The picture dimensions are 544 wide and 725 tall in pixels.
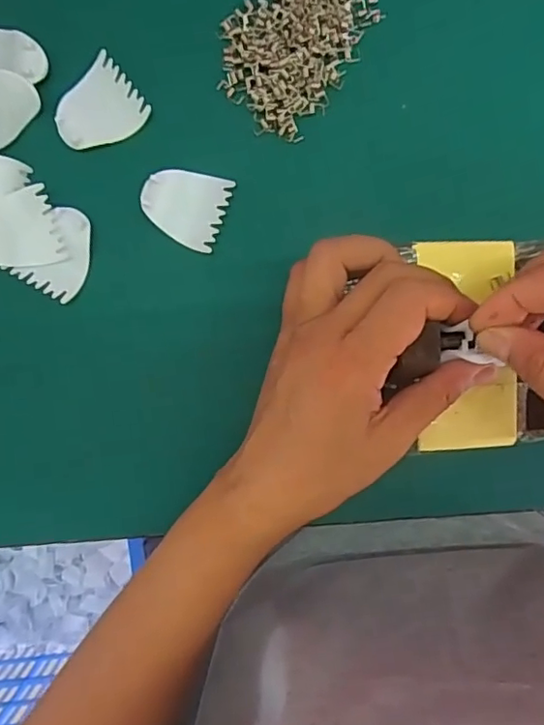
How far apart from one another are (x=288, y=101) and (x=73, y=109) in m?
0.113

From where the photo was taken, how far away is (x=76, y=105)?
29.3 cm

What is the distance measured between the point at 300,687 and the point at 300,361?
0.431 feet

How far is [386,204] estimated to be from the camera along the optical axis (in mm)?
321

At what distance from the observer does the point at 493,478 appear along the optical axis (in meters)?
0.306

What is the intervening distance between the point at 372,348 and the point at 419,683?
13.7 centimetres

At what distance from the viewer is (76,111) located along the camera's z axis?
0.293 m

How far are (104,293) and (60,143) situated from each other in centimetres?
8.2

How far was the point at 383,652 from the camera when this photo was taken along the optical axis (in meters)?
0.252

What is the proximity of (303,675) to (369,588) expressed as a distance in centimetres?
9.7

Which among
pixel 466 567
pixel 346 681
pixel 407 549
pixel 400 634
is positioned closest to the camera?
pixel 346 681

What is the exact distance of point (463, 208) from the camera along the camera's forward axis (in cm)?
32.7

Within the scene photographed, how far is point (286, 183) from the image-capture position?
30.0cm

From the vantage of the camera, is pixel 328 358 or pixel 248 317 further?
pixel 248 317

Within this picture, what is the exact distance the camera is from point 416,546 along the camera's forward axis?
14.99 inches

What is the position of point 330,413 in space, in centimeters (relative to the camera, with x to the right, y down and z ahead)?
(2.5, 2.2, 23.9)

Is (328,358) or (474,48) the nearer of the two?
(328,358)

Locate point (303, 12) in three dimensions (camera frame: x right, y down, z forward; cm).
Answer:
(1.6, -18.1, 28.9)

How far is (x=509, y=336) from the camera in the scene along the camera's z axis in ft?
0.752

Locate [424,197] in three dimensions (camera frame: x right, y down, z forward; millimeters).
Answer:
(88, -95, 323)

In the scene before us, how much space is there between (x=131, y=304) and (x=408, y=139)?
179 mm

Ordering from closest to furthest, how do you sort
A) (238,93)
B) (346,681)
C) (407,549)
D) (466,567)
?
(346,681)
(238,93)
(466,567)
(407,549)

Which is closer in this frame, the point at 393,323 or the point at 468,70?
the point at 393,323
